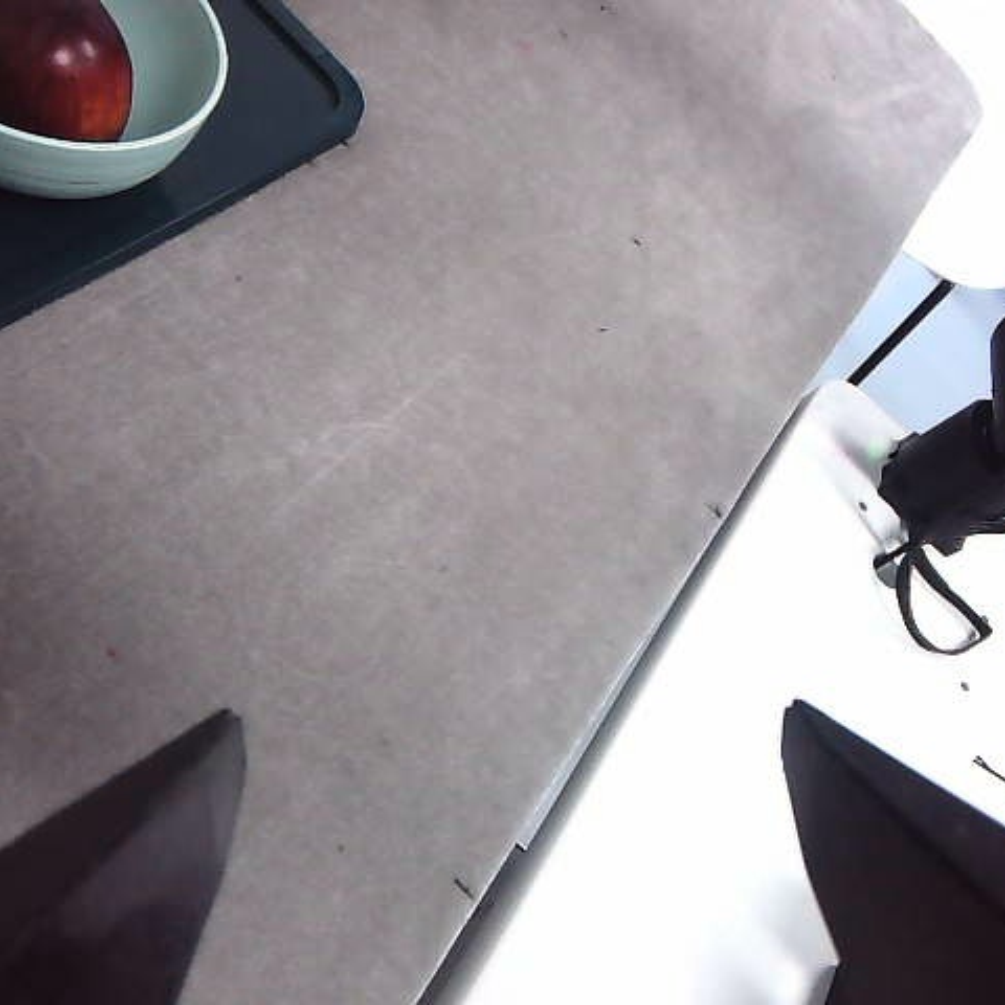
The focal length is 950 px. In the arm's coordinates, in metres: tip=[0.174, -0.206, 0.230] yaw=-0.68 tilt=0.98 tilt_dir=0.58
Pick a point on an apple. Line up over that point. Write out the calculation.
Apple: at (42, 68)
Where the gripper would land: (229, 938)
Gap right in the image ≈ -0.114 m
Gap up in the image ≈ 0.252 m
Image right, in the arm's axes = (cos(yaw), sin(yaw)) = (cos(-0.68), sin(-0.68)) = (0.778, -0.629)
Image up, in the arm's axes = (-sin(yaw), cos(yaw)) = (0.629, 0.778)
Move = gap right × image right + gap up × image up = -0.114 × (0.778, -0.629) + 0.252 × (0.629, 0.778) = (0.070, 0.268) m
Goal = tip + move = (0.174, -0.206) + (0.070, 0.268) = (0.244, 0.062) m
Length of the move = √(0.070² + 0.268²) = 0.277 m
Already lined up (within 0.02 m)? 0.277 ≥ 0.02, so no
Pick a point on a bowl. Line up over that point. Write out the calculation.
Bowl: at (176, 42)
Where the gripper would land: (229, 938)
Gap right in the image ≈ -0.080 m
Gap up in the image ≈ 0.308 m
Image right, in the arm's axes = (cos(yaw), sin(yaw)) = (cos(-0.68), sin(-0.68)) = (0.778, -0.629)
Image up, in the arm's axes = (-sin(yaw), cos(yaw)) = (0.629, 0.778)
Move = gap right × image right + gap up × image up = -0.080 × (0.778, -0.629) + 0.308 × (0.629, 0.778) = (0.131, 0.290) m
Goal = tip + move = (0.174, -0.206) + (0.131, 0.290) = (0.305, 0.084) m
Length of the move = √(0.131² + 0.290²) = 0.318 m
Already lined up (within 0.02 m)? 0.318 ≥ 0.02, so no
